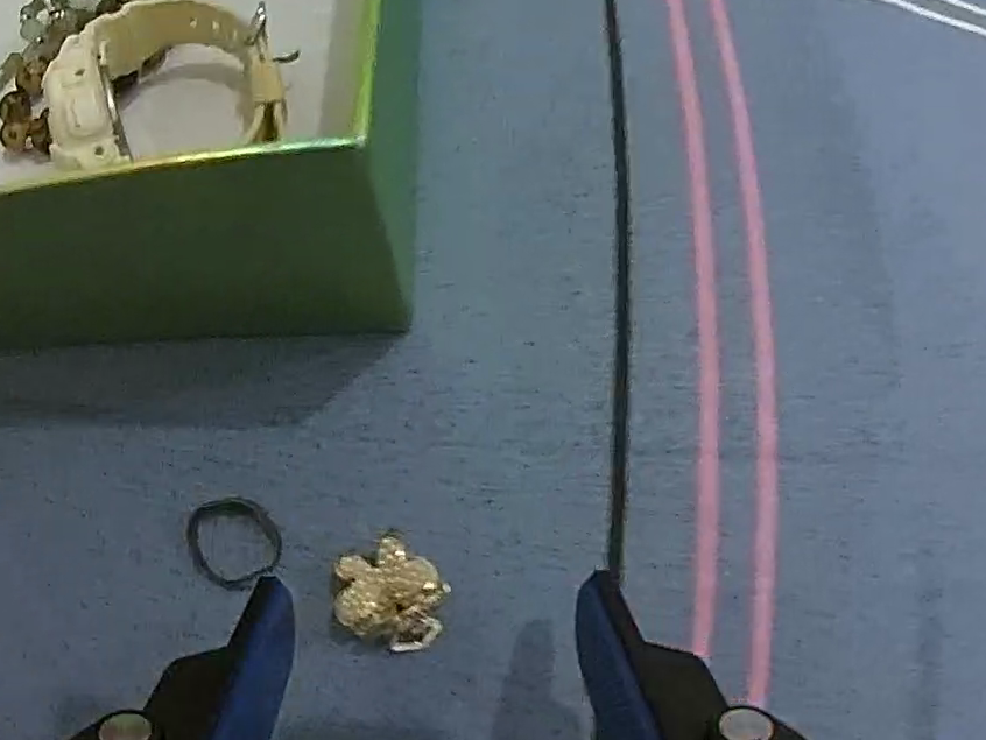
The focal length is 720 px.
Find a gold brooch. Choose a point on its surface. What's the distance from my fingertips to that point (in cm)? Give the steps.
Where the fingertips would meet: at (444, 610), depth ≈ 12.9 cm
Gold brooch: at (389, 590), depth ≈ 14.7 cm
Forward = object depth - fingertip depth = 14.7 - 12.9 = 1.8 cm
Right of the fingertips ≈ -1.1 cm
Down from the fingertips ≈ 0.1 cm
Total distance = sqrt(forward^2 + right^2 + down^2) = sqrt(1.8^2 + (-1.1)^2 + 0.1^2) = 2.1 cm
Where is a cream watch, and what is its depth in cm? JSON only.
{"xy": [98, 54], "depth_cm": 15.5}
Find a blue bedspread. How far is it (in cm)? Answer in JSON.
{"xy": [965, 469], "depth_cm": 14.8}
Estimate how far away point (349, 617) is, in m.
0.15
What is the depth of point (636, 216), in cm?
17.0
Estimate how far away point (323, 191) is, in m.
0.10
